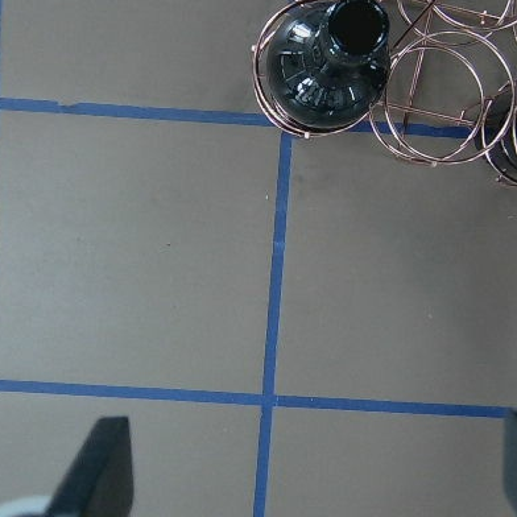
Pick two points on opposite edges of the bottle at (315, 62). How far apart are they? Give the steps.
Real size ≈ 6.9 cm
Endpoints: (266, 64), (389, 60)
Size in the image = √((389 − 266)² + (64 − 60)²) = 123 px
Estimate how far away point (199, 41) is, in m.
0.502
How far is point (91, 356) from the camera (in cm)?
52.2
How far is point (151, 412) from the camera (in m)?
0.527
